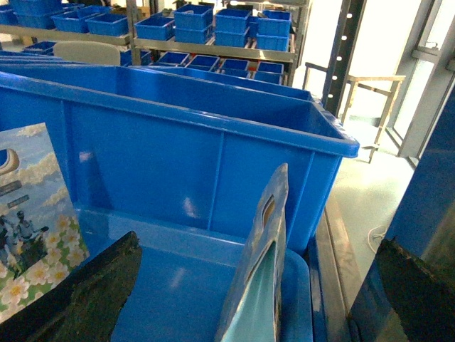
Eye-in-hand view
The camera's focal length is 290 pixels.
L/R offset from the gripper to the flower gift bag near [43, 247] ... Left by 20 cm.
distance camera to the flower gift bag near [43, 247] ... 28 cm.
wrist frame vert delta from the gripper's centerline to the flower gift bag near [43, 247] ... Down by 13 cm.
